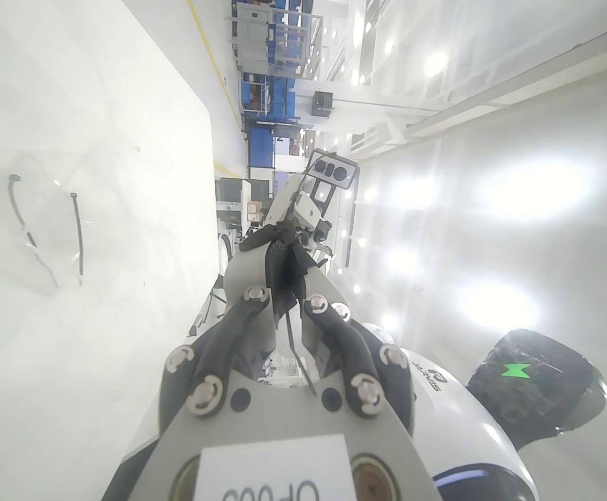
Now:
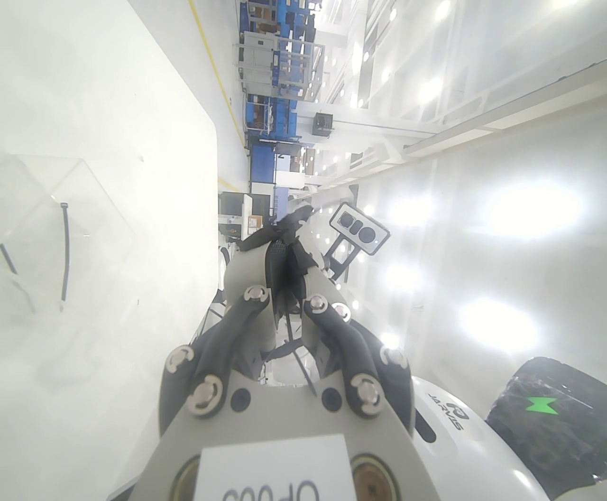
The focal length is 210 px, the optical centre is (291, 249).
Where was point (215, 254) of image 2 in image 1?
[214, 241]
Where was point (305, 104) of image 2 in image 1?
[304, 82]
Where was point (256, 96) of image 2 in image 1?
[251, 74]
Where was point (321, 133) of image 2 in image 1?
[321, 113]
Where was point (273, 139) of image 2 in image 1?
[271, 121]
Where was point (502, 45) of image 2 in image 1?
[514, 11]
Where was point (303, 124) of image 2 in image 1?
[302, 103]
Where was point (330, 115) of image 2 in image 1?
[330, 94]
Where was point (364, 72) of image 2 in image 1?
[366, 45]
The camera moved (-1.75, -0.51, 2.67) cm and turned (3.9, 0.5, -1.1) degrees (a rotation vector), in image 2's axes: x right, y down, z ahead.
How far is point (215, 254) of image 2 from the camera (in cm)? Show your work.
In image 1: (214, 241)
Lens distortion: small
Corrected for the turn = (214, 241) rotated by (-3.9, -0.5, 1.1) degrees = (212, 254)
Parallax in x = 212 - 215 = -3 px, too small to triangulate
Estimated depth ~ 77.3 cm
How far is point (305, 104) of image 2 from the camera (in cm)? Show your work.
In image 1: (304, 82)
Lens distortion: small
Corrected for the turn = (304, 82) rotated by (-3.9, -0.5, 1.1) degrees = (304, 104)
Parallax in x = 304 - 305 = -1 px, too small to triangulate
Estimated depth ~ 458.3 cm
